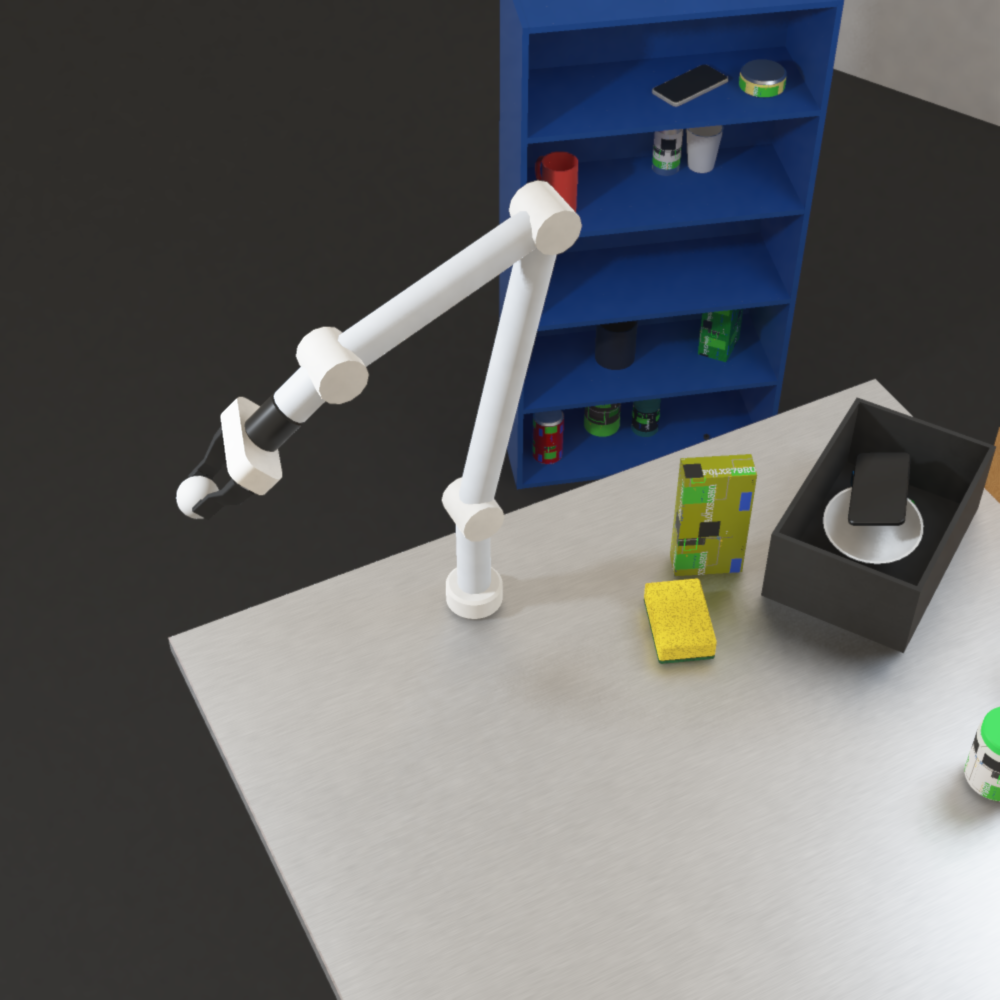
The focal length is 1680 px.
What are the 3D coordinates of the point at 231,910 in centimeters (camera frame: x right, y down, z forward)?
(-46.8, 71.5, 291.9)

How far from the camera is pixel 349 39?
494.4 cm

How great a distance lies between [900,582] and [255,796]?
836mm

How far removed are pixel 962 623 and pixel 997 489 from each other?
29.32 inches

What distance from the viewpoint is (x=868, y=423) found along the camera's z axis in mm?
2341

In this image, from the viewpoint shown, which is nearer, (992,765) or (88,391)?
(992,765)

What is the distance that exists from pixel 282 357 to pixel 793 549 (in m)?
2.045

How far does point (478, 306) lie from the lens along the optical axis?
407.7 cm

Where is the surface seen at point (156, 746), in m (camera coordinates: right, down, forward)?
(-0.648, 0.465, 3.163)

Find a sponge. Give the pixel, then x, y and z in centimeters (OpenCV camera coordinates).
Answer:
[679, 621], at (23.1, 15.7, 216.0)

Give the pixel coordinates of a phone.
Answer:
(880,489)

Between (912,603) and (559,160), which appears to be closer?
(912,603)

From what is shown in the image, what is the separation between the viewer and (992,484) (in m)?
2.888

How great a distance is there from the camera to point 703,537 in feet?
7.237

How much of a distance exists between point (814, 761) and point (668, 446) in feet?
5.669

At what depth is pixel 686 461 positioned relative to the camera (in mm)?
2147

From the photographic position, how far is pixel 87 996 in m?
2.805

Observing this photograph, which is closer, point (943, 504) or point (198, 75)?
point (943, 504)

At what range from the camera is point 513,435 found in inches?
141.37
